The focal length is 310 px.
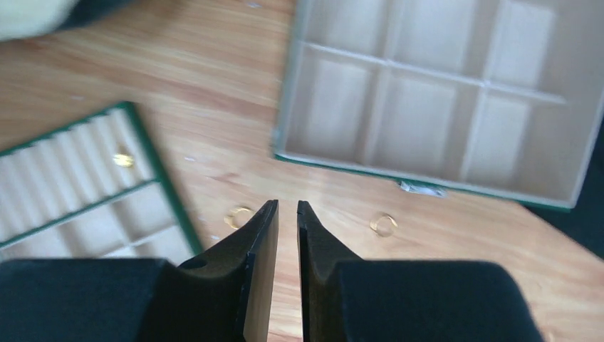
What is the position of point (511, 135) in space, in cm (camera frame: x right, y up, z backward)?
(19.3, 3.0, -27.5)

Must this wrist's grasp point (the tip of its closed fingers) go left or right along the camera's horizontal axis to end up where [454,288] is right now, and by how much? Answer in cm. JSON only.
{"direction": "right", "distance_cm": 2.2}

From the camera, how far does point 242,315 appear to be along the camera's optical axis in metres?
0.063

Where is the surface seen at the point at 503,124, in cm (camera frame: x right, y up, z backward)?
(18.5, 4.0, -27.4)

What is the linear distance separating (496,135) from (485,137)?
0.43 inches

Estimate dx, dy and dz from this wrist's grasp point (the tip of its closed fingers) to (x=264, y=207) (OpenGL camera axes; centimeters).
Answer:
(-0.9, 0.3, 1.5)

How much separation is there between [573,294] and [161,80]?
17.38 inches

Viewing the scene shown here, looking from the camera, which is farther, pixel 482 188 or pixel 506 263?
pixel 506 263

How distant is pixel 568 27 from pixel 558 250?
0.204 metres

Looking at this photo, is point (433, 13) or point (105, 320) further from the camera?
point (433, 13)

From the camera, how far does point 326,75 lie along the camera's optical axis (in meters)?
0.261

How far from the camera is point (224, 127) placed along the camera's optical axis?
0.882ft

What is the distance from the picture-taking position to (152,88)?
26.2 cm

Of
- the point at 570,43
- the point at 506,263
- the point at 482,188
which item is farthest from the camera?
the point at 506,263

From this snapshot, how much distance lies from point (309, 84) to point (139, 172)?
159mm

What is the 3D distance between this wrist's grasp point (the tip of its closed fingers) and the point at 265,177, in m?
0.129

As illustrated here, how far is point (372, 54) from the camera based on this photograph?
260 mm

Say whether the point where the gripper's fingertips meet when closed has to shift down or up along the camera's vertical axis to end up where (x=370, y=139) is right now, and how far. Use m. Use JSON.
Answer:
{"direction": "up", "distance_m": 0.046}

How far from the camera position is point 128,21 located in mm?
255

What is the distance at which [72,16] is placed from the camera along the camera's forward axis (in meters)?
0.192

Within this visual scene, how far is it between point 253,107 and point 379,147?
11.6 centimetres

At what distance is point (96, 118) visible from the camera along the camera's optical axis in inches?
9.67

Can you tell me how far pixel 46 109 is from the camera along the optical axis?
260 mm

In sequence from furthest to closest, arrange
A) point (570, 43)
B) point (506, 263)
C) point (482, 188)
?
1. point (506, 263)
2. point (570, 43)
3. point (482, 188)

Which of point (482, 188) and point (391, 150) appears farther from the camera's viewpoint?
point (391, 150)

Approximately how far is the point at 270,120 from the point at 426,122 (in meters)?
0.138

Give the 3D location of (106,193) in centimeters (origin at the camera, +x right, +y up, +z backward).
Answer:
(-16.0, -2.0, -25.2)
